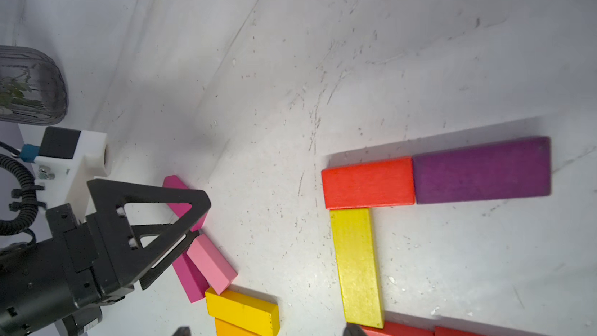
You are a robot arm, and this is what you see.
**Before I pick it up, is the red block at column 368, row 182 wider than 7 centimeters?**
No.

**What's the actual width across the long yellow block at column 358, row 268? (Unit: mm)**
The long yellow block at column 358, row 268: about 29 millimeters.

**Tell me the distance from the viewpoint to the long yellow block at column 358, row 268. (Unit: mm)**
Roughly 185 millimeters.

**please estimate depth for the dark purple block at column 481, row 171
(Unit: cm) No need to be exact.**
Close to 14 centimeters.

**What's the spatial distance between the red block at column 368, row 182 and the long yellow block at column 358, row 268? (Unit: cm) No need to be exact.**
Best guess: 6 centimeters.

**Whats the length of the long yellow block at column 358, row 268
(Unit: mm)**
My estimate is 89 millimeters.

